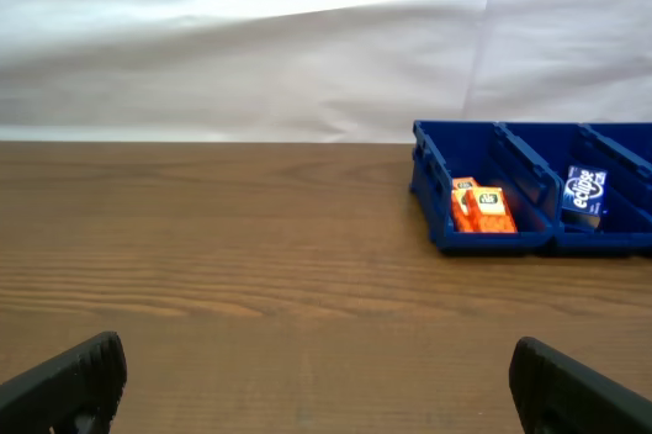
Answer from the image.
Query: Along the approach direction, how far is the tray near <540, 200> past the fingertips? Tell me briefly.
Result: Around 0.27 metres to go.
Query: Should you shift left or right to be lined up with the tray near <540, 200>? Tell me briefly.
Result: Right for the tray near <540, 200>.
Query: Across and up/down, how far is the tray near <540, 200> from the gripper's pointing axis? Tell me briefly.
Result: Shift 0.19 metres right and 0.08 metres down.
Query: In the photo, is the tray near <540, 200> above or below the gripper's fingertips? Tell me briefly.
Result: The tray near <540, 200> appears above the gripper's fingertips in the photo.
